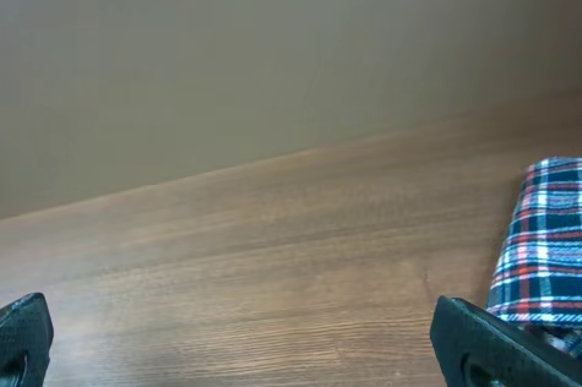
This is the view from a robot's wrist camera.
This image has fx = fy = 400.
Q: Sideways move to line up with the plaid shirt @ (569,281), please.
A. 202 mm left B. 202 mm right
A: B
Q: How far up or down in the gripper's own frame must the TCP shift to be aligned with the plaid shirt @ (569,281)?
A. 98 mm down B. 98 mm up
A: A
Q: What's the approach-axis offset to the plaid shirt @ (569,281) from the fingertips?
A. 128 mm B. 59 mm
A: A
